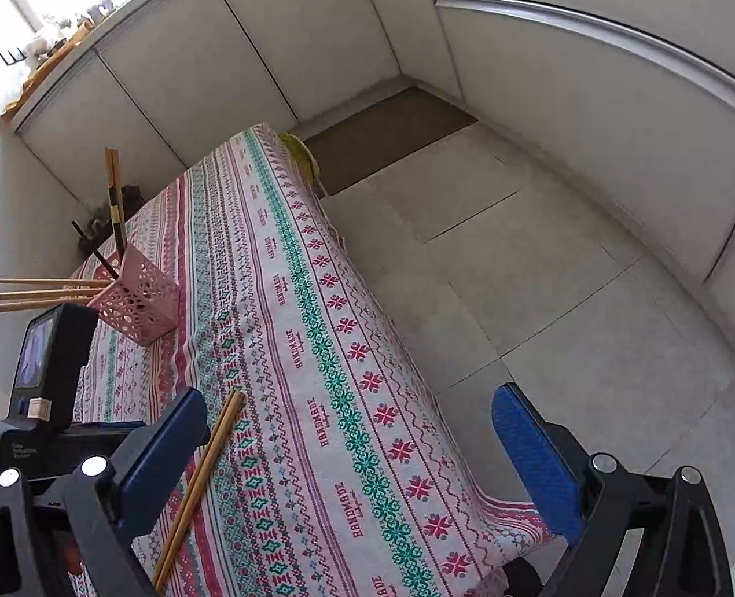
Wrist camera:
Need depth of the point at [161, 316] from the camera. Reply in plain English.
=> Looking through the camera, the point at [161, 316] is about 364mm away.
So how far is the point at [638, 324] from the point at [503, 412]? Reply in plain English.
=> Taking depth into account, the point at [638, 324] and the point at [503, 412] are 562mm apart.
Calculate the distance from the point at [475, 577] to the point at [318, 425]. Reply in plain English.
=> Measured in 3D, the distance from the point at [475, 577] to the point at [318, 425] is 158mm.
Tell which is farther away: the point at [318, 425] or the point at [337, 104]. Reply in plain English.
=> Between the point at [318, 425] and the point at [337, 104], the more distant from the lens is the point at [337, 104].
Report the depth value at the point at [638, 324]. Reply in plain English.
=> In camera coordinates, the point at [638, 324] has a depth of 477mm.
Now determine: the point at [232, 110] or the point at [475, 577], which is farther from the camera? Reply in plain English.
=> Measured from the camera, the farther of the point at [232, 110] and the point at [475, 577] is the point at [232, 110].
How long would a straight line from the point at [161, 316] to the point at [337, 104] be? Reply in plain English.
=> As the crow flies, the point at [161, 316] to the point at [337, 104] is 1010mm.
